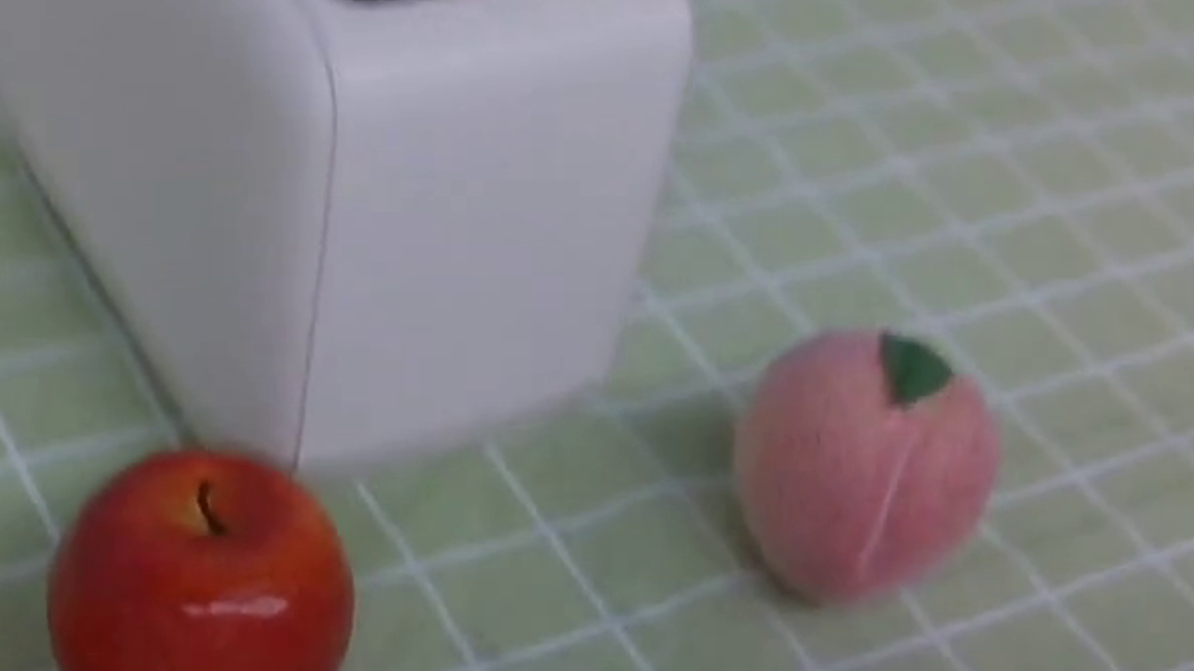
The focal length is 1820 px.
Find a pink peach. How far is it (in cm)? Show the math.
Position in the image: (863, 433)
Endpoints: (747, 517), (982, 399)
Span in pixels = √((982 - 747)² + (517 - 399)²) = 263 px
True span ≈ 7.4 cm
Depth = focal length · true span / span in pixels = 1820 · 7.4 / 263 = 51.2 cm
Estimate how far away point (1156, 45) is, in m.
0.826
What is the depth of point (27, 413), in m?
0.554
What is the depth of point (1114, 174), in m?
0.751
